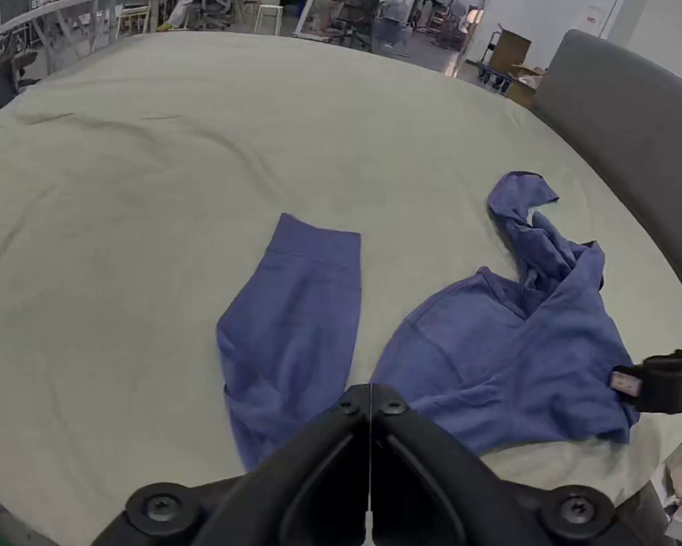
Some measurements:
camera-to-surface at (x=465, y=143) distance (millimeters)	553
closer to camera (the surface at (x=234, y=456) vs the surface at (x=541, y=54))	surface at (x=234, y=456)
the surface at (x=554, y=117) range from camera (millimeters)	974
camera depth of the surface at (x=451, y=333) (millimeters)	252
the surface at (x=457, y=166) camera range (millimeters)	471
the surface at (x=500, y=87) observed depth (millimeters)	4154
